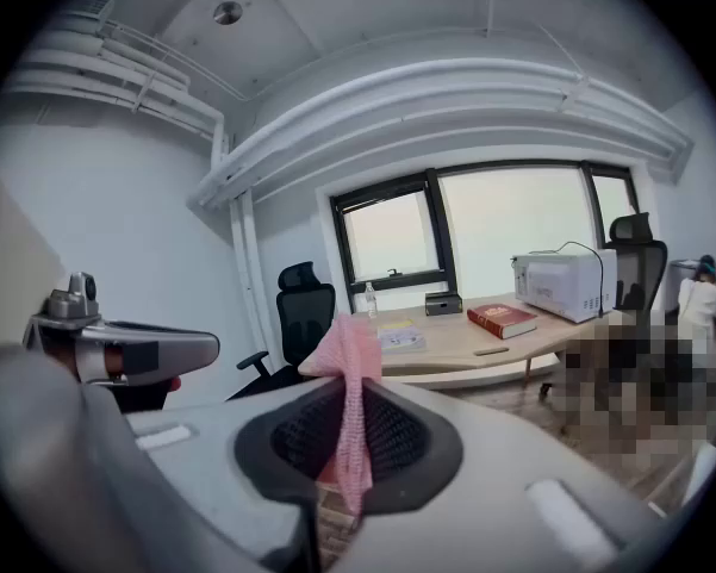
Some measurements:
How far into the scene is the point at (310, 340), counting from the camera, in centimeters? I'd say 117.0 centimeters.
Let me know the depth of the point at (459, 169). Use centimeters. I'd estimate 128.7 centimeters.
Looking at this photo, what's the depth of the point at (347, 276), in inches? Its depth is about 66.8 inches.
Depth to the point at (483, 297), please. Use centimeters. 104.2 centimeters or so.
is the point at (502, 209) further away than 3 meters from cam No
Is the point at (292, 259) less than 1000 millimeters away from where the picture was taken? No
